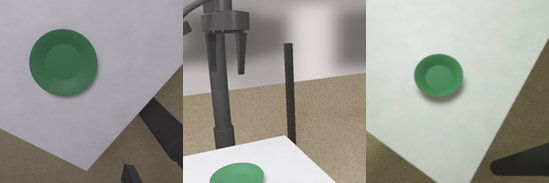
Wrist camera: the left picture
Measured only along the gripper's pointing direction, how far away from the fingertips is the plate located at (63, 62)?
around 310 mm
